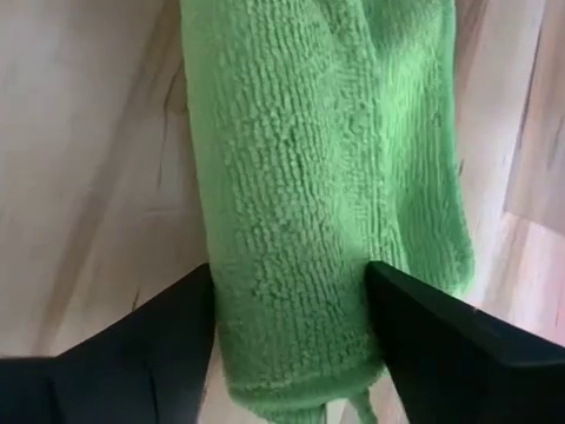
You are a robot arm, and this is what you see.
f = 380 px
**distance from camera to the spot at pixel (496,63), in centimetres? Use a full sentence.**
The z-distance from the camera to the spot at pixel (496,63) is 15.6 cm.

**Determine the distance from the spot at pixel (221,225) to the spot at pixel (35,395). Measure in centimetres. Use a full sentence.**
As the crow flies, the spot at pixel (221,225) to the spot at pixel (35,395) is 6.1 cm.

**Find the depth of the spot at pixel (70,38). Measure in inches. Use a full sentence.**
The spot at pixel (70,38) appears at a camera distance of 4.0 in.

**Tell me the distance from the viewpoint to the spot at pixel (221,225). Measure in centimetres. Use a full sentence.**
The spot at pixel (221,225) has a depth from the camera of 9.3 cm.

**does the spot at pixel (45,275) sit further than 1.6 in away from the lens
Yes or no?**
Yes.

